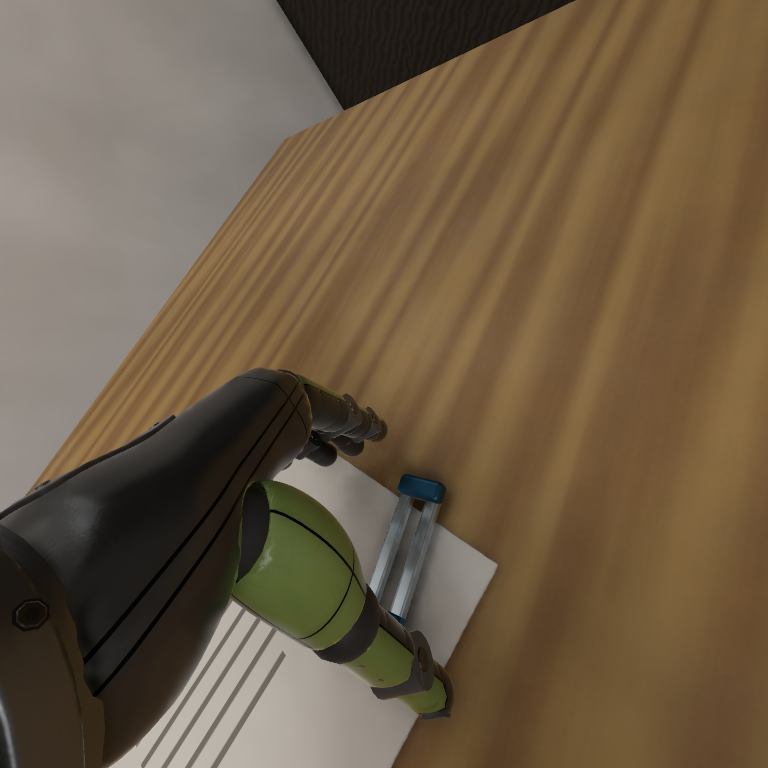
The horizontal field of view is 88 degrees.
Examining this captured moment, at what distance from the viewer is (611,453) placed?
174mm

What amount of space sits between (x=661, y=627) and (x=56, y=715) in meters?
0.168

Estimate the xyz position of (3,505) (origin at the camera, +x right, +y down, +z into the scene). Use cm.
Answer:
(-67.8, 21.7, 71.2)

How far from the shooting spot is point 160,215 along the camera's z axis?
839 millimetres

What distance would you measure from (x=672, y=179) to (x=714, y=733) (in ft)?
0.844

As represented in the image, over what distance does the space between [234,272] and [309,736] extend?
492 millimetres

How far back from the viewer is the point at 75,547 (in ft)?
0.204

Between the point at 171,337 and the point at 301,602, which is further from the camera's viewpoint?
the point at 171,337

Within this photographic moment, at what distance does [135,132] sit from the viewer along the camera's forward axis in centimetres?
78.8

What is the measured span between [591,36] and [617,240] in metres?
0.262

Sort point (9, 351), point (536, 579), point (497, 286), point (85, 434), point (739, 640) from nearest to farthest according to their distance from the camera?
point (739, 640)
point (536, 579)
point (497, 286)
point (85, 434)
point (9, 351)

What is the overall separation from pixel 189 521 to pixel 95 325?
0.890 meters

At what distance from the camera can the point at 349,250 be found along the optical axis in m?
0.392

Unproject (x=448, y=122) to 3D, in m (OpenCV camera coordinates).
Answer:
(0.067, -0.273, 0.417)

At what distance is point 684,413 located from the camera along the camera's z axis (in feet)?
0.548

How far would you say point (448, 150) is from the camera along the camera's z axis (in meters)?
0.387

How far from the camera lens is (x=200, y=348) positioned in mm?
464

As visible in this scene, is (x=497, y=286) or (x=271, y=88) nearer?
(x=497, y=286)

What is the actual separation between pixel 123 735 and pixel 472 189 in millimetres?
364

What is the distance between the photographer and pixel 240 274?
514mm

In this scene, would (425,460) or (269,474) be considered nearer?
(269,474)

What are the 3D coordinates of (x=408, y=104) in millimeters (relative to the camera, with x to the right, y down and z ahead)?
(31, -350, 500)

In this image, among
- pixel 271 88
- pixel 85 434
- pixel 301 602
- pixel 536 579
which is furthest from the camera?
pixel 271 88
